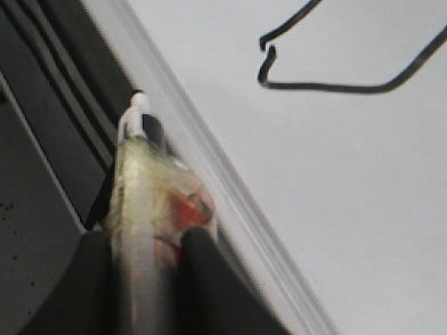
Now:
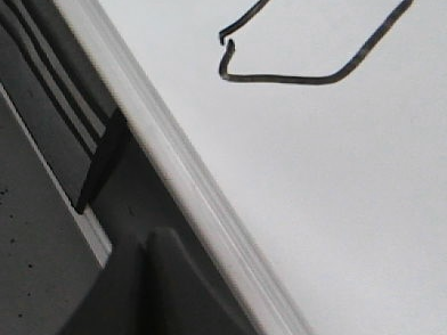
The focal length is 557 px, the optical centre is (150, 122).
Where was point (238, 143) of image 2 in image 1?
[277, 155]
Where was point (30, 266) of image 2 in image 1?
[32, 284]
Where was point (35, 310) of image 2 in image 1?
hidden
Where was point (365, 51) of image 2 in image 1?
[421, 61]
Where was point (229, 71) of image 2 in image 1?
[270, 78]
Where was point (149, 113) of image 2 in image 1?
[182, 121]
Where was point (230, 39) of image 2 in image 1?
[272, 45]
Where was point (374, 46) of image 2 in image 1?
[431, 55]
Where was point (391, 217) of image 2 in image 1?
[444, 238]
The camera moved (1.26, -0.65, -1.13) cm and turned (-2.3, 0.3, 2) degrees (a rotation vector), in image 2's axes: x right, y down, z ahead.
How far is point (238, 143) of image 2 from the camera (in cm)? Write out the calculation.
Same point in image 1: (277, 155)
Lens distortion: small
With the camera's turn undone = (277, 155) rotated by (2.3, -0.3, -2) degrees = (274, 128)
Shift in x = 274 - 238 = 36 px
Pixels from centre = 274 - 150 = 124 px
Depth = (focal length * move right - pixels from centre * move ahead) / shift = (557 * 1.26 - 124 * (-1.13)) / 36 = (701.82 - (-140.12)) / 36 = 841.94 / 36 = 23.4 cm
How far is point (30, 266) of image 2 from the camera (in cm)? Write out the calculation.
Same point in image 1: (32, 284)
Lens distortion: small
With the camera's turn undone = (32, 284) rotated by (2.3, -0.3, -2) degrees = (36, 264)
Shift in x = 36 - 30 = 6 px, too small to triangulate
Depth by eye: about 106.4 cm
